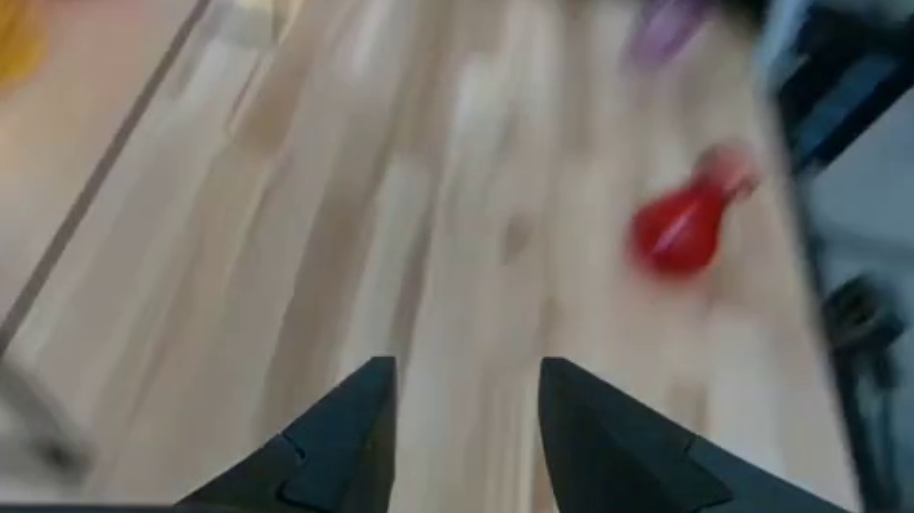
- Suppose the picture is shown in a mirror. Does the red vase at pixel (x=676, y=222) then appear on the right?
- no
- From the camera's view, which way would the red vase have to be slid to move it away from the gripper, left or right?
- right
